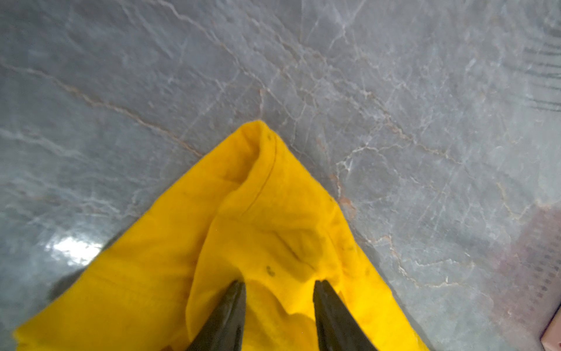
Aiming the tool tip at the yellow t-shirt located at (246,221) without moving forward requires 0.5 inches to the left and 1.4 inches up.
